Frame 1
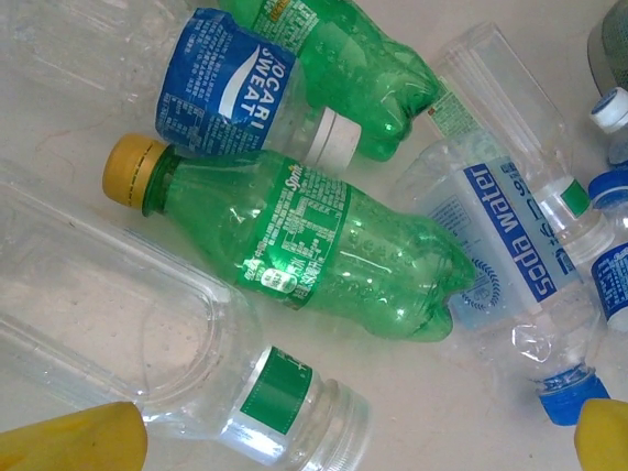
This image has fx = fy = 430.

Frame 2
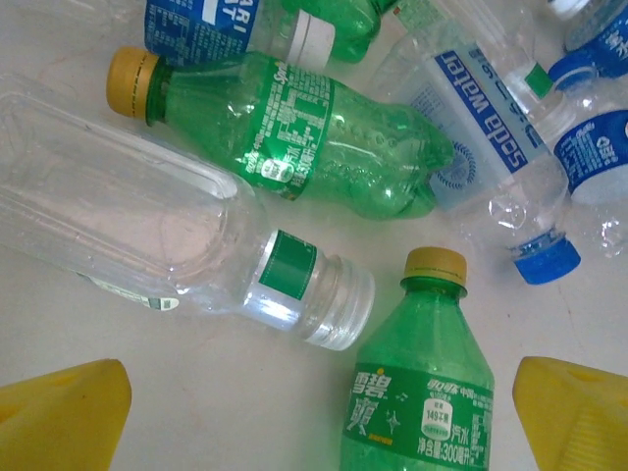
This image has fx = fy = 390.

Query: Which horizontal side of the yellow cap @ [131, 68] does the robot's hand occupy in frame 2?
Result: right
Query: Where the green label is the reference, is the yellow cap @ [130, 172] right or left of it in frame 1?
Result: left
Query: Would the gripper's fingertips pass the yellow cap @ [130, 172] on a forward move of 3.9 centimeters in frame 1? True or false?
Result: false
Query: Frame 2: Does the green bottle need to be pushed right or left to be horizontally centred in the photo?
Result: left
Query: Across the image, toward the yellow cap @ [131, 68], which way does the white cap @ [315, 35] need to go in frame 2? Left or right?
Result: left
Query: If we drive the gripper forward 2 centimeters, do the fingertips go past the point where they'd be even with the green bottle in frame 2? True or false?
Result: false
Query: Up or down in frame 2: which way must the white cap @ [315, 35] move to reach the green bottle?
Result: down
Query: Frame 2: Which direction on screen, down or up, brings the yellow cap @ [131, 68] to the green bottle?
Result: down
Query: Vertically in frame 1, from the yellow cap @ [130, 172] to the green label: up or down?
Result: down
